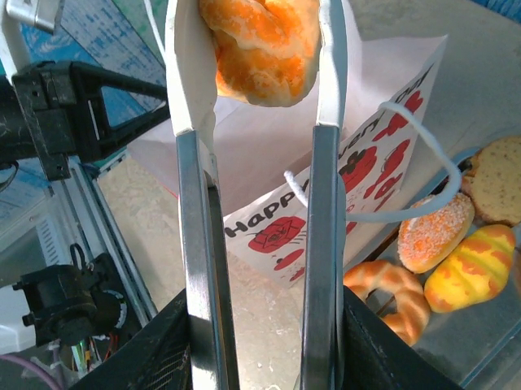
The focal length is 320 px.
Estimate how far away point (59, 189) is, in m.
0.636
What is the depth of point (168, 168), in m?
0.267
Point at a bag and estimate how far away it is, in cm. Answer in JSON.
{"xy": [358, 168], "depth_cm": 26.7}
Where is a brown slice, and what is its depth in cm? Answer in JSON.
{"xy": [496, 166], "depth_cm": 38.7}
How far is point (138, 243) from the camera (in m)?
0.533
